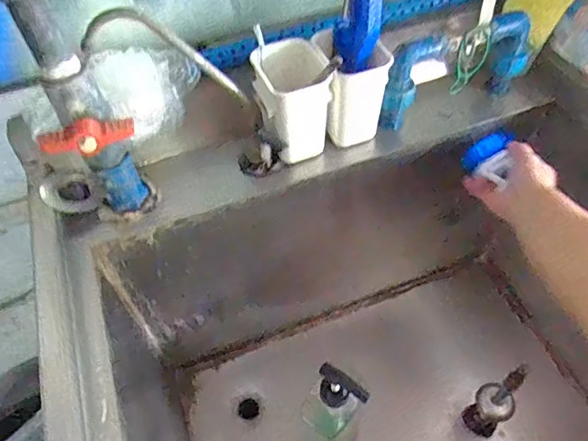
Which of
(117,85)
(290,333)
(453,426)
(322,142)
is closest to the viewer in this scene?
(117,85)

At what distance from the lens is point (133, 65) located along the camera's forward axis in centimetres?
53.5

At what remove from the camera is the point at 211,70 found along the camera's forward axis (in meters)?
0.502

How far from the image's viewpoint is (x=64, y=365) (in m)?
0.443

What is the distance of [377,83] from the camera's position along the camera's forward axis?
570 millimetres

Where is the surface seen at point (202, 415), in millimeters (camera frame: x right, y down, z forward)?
(-151, 322, 818)

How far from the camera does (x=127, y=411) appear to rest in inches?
18.58

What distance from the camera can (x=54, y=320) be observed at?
1.514 feet

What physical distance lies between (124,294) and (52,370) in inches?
8.16

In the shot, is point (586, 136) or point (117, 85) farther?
point (586, 136)

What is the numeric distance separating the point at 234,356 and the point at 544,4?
2.344 ft

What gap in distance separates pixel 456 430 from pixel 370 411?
0.465 feet

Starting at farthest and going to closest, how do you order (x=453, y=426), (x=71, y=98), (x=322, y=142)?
(x=453, y=426) > (x=322, y=142) > (x=71, y=98)

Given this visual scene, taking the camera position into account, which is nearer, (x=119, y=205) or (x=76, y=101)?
(x=76, y=101)

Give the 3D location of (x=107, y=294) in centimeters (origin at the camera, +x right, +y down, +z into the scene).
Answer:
(-21.2, 8.5, 56.4)

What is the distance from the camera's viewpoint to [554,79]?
0.666 m

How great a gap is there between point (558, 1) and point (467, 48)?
0.149m

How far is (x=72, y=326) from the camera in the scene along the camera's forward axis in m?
0.479

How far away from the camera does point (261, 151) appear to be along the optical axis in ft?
1.902

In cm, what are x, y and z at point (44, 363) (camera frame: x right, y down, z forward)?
(-21.9, 12.5, 43.4)

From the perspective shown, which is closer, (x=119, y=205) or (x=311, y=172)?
(x=119, y=205)

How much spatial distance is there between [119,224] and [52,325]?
0.483 feet

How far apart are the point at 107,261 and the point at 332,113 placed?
31.6 centimetres
